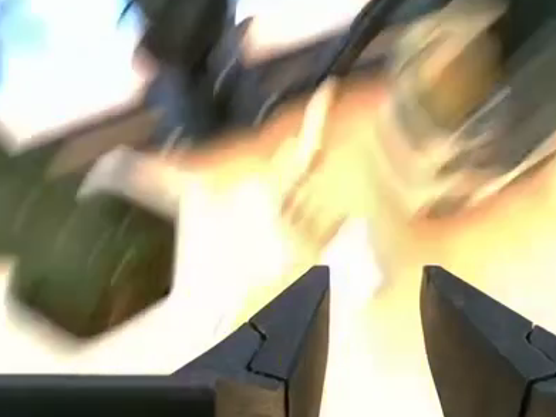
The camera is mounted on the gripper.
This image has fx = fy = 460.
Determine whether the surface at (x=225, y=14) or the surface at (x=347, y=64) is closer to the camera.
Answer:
surface at (x=225, y=14)
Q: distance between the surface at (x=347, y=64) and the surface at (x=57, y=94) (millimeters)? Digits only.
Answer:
369
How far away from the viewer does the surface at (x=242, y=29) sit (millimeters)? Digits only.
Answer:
583
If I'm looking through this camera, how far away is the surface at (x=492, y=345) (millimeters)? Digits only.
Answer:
65
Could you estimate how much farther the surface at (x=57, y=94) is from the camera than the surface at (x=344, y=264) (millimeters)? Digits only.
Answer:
184
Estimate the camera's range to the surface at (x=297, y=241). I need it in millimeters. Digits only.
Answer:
444
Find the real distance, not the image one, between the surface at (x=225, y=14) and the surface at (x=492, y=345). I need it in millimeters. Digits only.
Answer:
418
